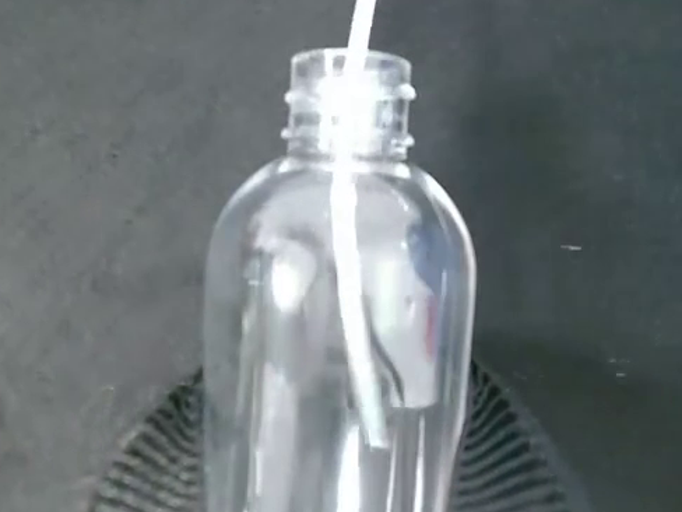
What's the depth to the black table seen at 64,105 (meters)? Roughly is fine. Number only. 0.14
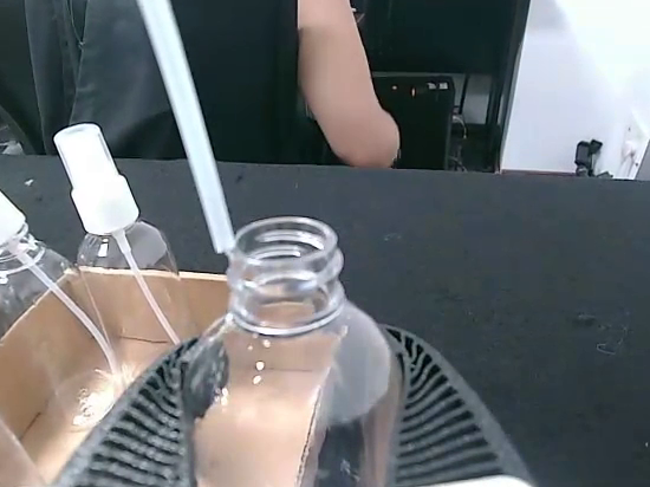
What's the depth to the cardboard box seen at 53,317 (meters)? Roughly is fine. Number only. 0.24
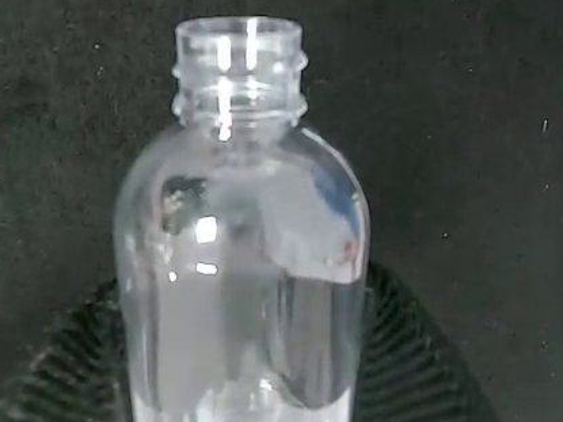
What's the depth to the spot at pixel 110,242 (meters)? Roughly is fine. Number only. 0.19
